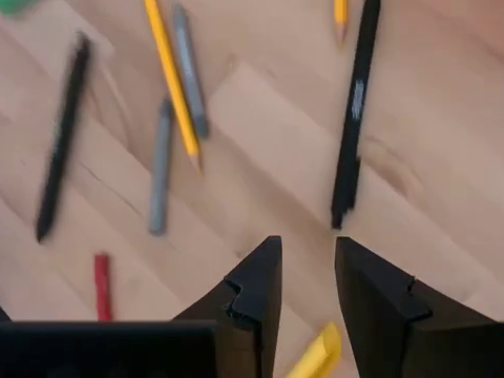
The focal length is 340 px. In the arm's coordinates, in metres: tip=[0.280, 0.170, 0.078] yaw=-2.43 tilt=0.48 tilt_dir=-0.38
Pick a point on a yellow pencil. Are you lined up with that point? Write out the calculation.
Yellow pencil: at (316, 355)
Spot straight below the gripper: (336, 233)
Offset right in the picture: about -0.011 m
Offset up in the picture: about -0.067 m
Picture right, in the arm's axes = (cos(yaw), sin(yaw)) = (cos(-2.43), sin(-2.43)) = (-0.757, -0.653)
Picture up, in the arm's axes = (-sin(yaw), cos(yaw)) = (0.653, -0.757)
Move = offset right * picture right + offset up * picture up = -0.011 * (-0.757, -0.653) + (-0.067) * (0.653, -0.757) = (-0.035, 0.058) m
New position = tip + move = (0.280, 0.170) + (-0.035, 0.058) = (0.245, 0.228) m
Distance to move = sqrt((-0.035)^2 + 0.058^2) = 0.068 m
Lined up (within 0.02 m)? 0.068 >= 0.02, so no
